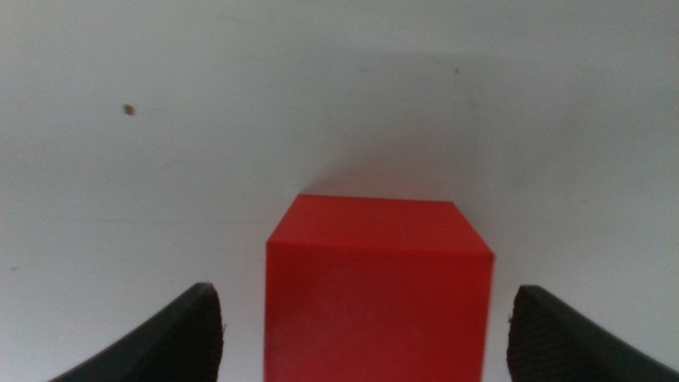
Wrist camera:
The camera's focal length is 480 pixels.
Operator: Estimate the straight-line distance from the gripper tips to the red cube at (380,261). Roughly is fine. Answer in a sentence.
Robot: From the end effector fingertips to the red cube at (380,261) it is 3 centimetres.
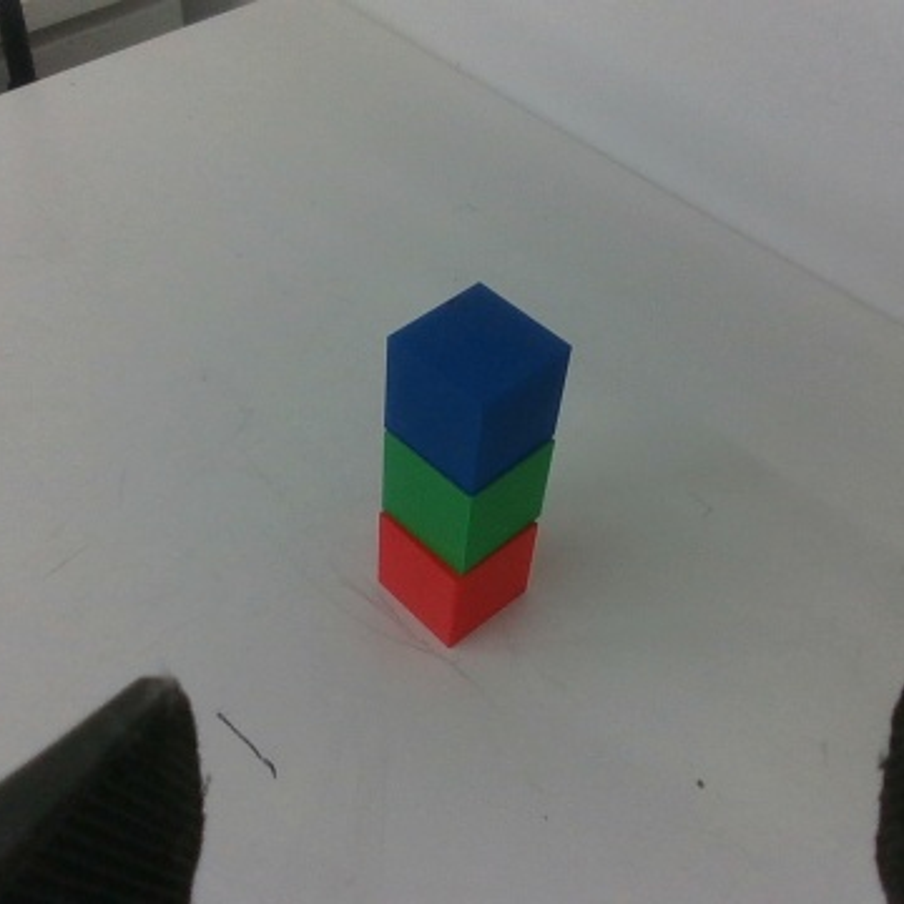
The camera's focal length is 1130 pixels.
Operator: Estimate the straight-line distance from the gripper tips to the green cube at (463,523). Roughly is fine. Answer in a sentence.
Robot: From the end effector fingertips to the green cube at (463,523) it is 33 centimetres.
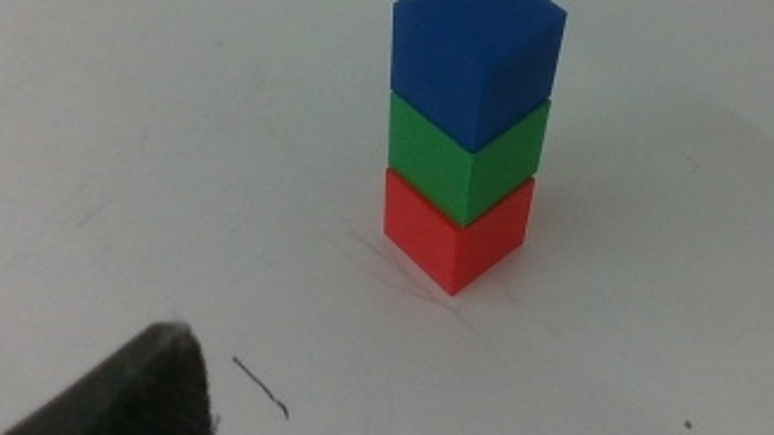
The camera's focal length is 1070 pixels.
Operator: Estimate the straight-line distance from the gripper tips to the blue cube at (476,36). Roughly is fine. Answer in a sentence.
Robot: From the end effector fingertips to the blue cube at (476,36) it is 30 centimetres.
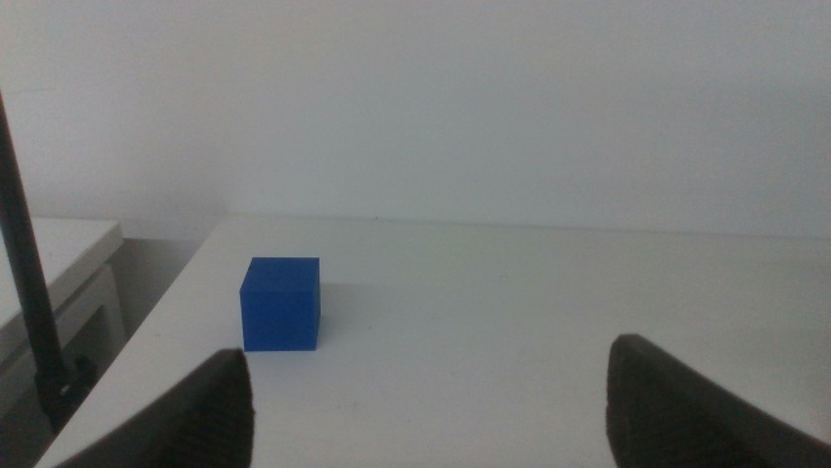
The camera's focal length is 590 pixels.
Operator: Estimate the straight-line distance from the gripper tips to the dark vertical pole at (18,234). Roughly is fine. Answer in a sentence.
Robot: From the end effector fingertips to the dark vertical pole at (18,234) it is 43 centimetres.
